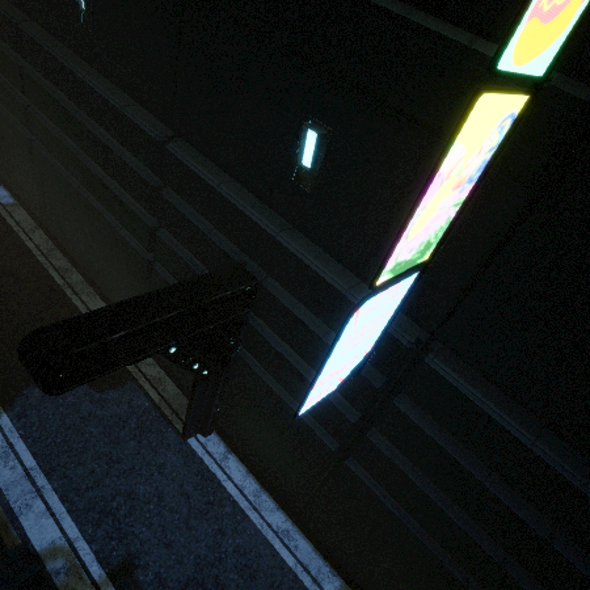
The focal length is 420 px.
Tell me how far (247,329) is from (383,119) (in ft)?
14.4

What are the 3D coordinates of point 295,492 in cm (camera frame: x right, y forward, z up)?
(2, 897, -439)

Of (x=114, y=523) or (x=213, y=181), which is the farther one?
(x=114, y=523)

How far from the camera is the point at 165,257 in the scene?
9.17m

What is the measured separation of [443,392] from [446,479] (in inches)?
56.0

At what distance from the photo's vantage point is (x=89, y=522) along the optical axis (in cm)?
795

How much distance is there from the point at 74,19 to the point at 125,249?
475 centimetres

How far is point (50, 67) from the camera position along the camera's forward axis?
998 cm

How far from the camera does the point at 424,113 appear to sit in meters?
4.67

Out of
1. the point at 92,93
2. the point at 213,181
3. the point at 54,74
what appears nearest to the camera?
the point at 213,181

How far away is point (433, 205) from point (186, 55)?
5.50 metres

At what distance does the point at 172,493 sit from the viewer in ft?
29.0

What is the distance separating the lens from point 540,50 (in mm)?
3260

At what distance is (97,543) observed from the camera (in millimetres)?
7715

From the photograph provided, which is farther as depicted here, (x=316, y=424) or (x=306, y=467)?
(x=306, y=467)

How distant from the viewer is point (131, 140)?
865 centimetres

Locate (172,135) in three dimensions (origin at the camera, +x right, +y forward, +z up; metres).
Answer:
(-2.33, 8.22, 2.99)

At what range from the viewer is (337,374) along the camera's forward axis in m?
5.23

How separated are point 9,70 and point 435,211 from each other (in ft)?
41.8

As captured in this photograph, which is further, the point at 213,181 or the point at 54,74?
the point at 54,74

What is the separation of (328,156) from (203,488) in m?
7.45

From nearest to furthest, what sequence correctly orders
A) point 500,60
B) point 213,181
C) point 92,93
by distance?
point 500,60 < point 213,181 < point 92,93

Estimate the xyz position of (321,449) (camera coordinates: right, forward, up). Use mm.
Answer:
(499, 7558, -2864)
